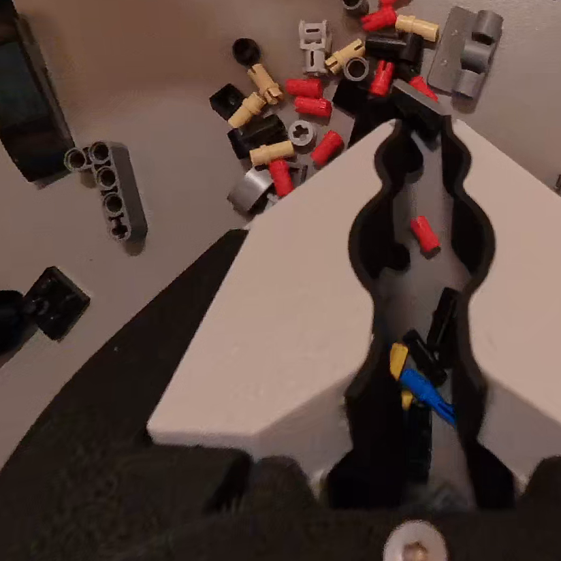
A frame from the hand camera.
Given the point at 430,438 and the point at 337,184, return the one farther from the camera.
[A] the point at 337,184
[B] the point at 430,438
B

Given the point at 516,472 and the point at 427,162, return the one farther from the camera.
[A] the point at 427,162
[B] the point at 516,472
A

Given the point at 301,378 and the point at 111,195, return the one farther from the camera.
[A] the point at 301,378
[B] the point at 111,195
B

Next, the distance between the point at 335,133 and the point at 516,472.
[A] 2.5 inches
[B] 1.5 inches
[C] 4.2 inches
C

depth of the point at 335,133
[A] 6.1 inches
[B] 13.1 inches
A

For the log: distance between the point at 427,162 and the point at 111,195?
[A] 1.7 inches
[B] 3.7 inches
B

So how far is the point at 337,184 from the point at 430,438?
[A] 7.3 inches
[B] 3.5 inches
B

